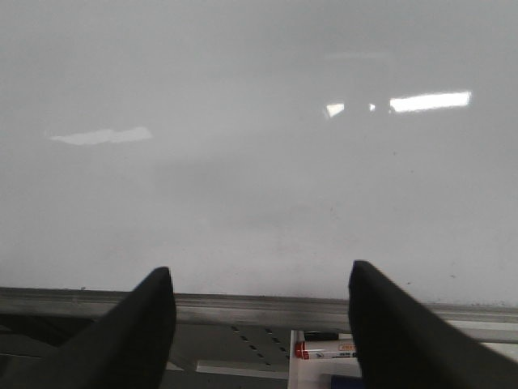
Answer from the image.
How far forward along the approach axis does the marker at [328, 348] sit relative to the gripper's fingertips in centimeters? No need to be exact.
The approach-axis offset between the TCP and the marker at [328, 348] is 19 centimetres.

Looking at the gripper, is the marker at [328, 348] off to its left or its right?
Relative to my fingers, the marker at [328, 348] is on my right.

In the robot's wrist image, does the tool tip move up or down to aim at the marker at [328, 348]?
For the fingers to point right at the marker at [328, 348], the wrist-cam view says move down.

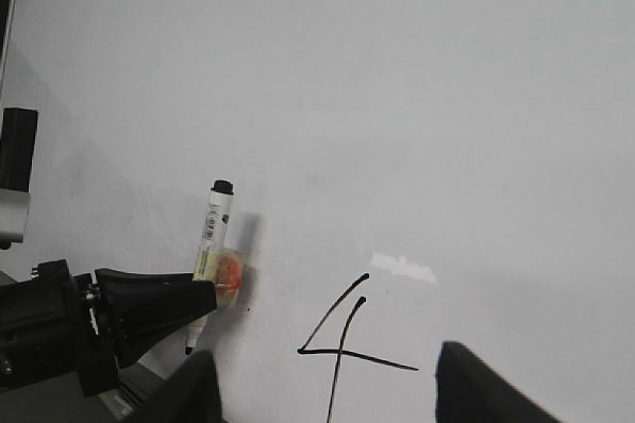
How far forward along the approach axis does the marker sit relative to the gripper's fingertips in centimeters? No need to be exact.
The approach-axis offset between the TCP and the marker is 25 centimetres.

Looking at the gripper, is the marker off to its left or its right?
Relative to my fingers, the marker is on my left.

